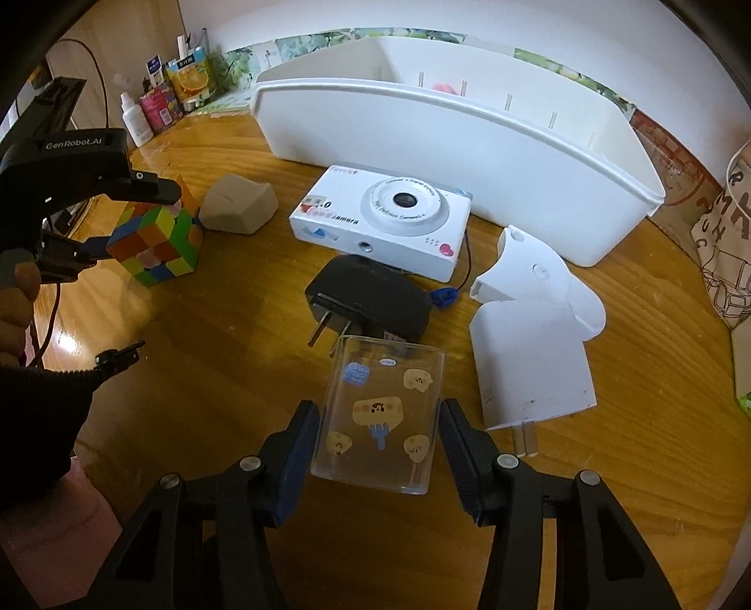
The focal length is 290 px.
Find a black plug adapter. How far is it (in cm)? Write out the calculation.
Position in the image: (370, 300)
Endpoints: (307, 301), (431, 298)
Size in the image = sqrt((431 - 307)**2 + (301 - 298)**2) = 124 px
Physical size ~ 6.0 cm
Distance from the camera = focal length * physical size / size in the image = 290 * 6.0 / 124 = 14.0 cm
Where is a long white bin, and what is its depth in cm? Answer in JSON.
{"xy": [469, 140], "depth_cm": 13.0}
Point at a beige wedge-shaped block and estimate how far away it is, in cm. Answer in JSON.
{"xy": [236, 203], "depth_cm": 16.7}
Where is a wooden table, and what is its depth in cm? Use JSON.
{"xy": [234, 328], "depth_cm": 15.5}
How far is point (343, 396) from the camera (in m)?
0.111
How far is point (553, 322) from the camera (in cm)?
11.9
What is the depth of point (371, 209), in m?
0.136
